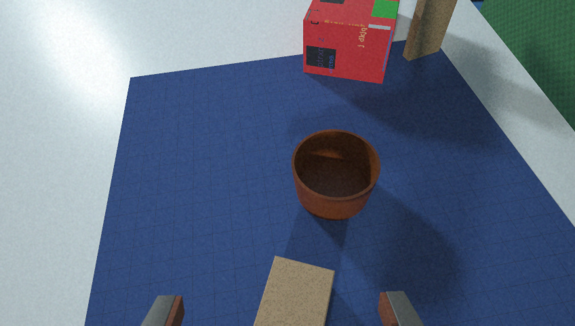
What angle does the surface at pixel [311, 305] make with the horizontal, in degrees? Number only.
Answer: 0
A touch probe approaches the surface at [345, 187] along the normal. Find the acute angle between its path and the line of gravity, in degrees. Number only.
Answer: 0
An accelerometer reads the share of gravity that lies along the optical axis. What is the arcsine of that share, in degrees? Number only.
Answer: 53
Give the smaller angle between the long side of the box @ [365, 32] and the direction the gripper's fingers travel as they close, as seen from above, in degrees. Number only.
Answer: 73
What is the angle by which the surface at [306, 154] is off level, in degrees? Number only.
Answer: 85
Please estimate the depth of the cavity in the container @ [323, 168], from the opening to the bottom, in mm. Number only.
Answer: 36
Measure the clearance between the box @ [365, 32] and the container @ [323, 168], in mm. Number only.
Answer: 114
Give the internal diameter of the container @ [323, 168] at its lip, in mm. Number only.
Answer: 65
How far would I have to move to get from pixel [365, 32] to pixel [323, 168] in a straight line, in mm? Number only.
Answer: 144
